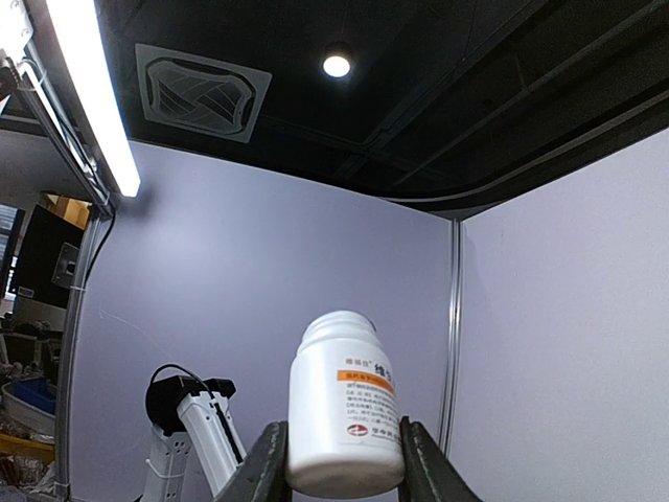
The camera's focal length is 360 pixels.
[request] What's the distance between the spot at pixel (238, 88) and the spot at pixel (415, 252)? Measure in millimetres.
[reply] 1804 millimetres
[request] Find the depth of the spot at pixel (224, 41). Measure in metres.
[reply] 2.009 metres
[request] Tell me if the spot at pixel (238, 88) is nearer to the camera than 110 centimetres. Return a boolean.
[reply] False
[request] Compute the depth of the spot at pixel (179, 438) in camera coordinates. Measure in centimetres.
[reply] 44.5 centimetres
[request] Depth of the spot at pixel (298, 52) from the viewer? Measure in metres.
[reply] 2.161 metres
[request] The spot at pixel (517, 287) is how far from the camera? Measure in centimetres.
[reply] 84.1 centimetres
